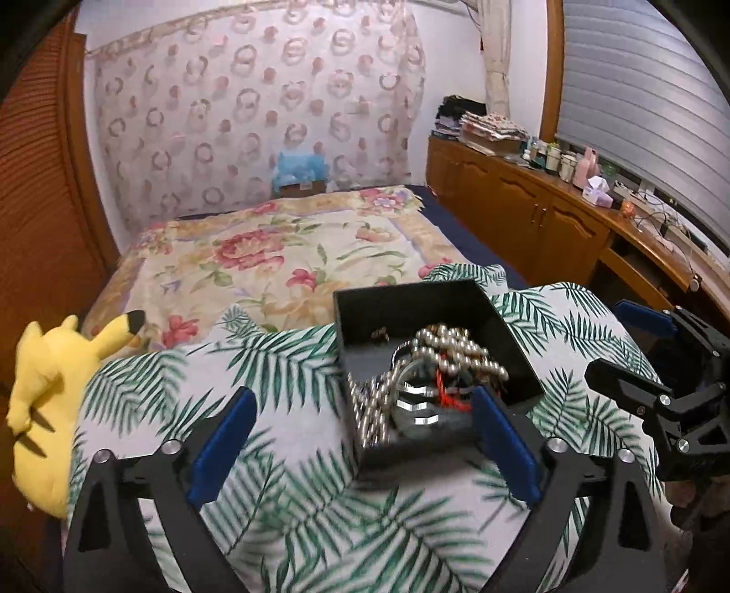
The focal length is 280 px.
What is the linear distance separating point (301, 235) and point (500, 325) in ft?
2.998

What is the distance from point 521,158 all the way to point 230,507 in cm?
185.5

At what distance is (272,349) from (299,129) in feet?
6.071

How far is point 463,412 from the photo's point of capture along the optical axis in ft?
0.572

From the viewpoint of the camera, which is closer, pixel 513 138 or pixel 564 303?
pixel 564 303

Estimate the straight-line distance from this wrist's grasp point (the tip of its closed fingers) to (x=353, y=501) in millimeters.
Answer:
98

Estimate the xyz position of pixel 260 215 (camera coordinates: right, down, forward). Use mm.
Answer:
(-456, -414, 1121)

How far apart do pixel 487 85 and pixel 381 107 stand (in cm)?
80.0

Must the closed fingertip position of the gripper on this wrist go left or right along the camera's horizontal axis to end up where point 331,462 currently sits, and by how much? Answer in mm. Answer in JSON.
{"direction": "left", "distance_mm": 24}

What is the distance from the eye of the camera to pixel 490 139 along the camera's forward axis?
1280 mm

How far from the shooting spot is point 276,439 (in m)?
0.188

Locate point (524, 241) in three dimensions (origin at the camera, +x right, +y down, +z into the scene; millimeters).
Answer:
(853, -371, 1303)

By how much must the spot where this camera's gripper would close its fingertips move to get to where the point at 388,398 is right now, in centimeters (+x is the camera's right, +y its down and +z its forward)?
(1.7, 2.6, 5.7)

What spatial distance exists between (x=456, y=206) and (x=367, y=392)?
191.1 cm

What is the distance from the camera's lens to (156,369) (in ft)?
0.724

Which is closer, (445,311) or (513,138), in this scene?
(445,311)

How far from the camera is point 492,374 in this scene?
19.0 centimetres

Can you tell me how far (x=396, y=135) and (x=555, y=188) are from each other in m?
1.204

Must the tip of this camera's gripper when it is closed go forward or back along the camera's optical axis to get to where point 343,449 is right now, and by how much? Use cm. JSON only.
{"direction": "forward", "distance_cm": 5.5}

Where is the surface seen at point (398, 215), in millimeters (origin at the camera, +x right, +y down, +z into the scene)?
(146, -411, 1156)

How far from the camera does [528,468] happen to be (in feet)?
0.204

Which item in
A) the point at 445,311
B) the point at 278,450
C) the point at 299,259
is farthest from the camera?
the point at 299,259

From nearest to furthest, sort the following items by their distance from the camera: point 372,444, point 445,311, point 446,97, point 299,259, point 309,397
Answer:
point 372,444, point 309,397, point 445,311, point 299,259, point 446,97

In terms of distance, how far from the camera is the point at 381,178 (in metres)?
1.921

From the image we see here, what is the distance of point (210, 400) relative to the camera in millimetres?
206

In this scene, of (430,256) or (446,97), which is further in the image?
(446,97)

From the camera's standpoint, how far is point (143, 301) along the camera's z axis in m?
0.664
